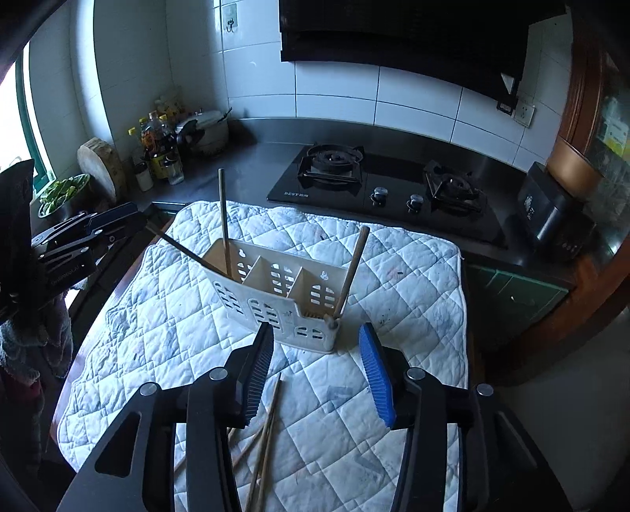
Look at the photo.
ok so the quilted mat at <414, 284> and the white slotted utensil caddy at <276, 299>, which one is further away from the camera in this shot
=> the quilted mat
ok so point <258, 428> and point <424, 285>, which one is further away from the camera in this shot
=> point <424, 285>
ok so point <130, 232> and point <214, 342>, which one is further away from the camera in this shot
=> point <214, 342>
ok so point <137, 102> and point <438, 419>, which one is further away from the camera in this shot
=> point <137, 102>
